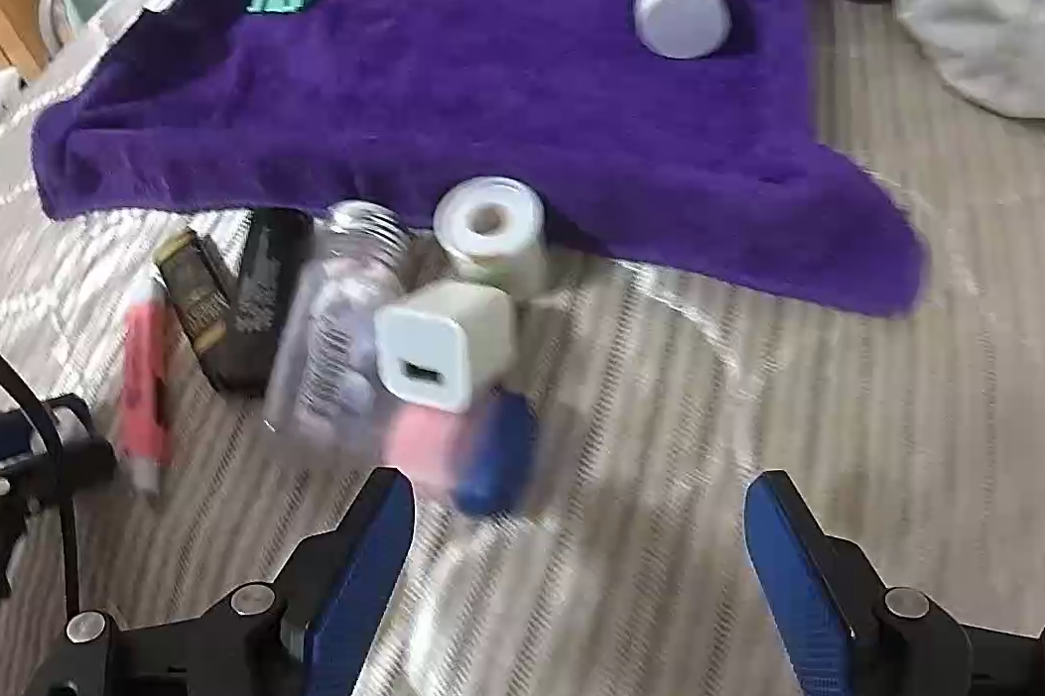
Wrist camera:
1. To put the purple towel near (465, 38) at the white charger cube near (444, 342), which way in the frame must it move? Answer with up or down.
down
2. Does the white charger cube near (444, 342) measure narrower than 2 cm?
no
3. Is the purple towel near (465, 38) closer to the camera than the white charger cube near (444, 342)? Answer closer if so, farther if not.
farther
